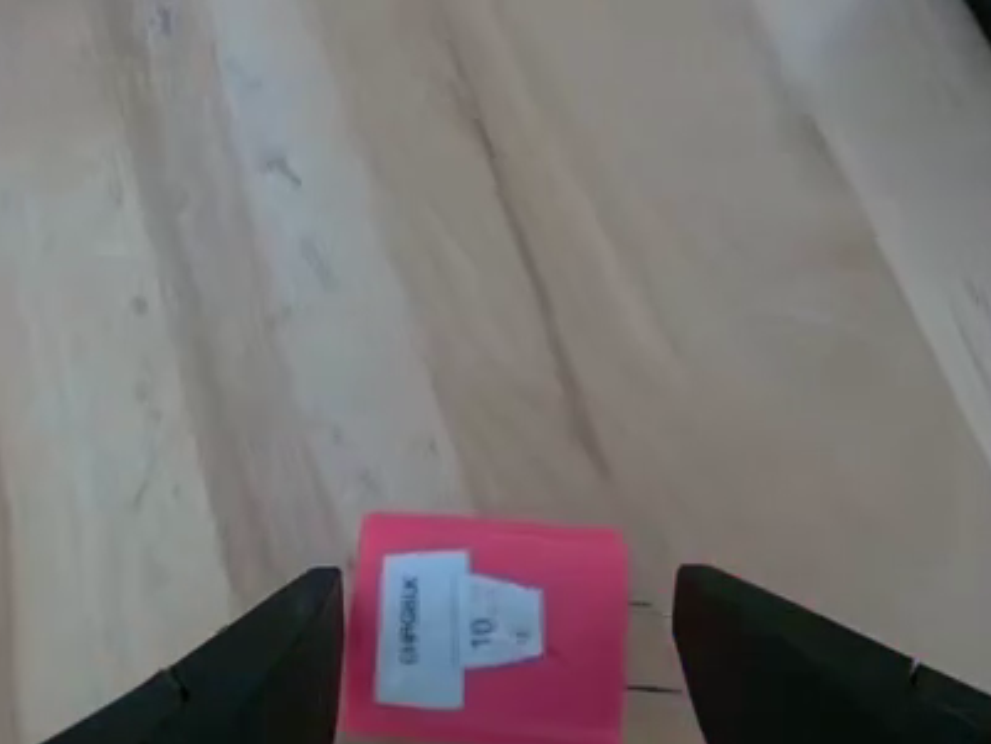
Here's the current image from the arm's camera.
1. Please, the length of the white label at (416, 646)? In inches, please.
0.8 inches
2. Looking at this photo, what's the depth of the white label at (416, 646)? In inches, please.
4.2 inches
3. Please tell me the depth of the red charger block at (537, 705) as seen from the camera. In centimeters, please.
10.5 centimeters
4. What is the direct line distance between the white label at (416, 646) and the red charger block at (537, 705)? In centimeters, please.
1.8 centimeters
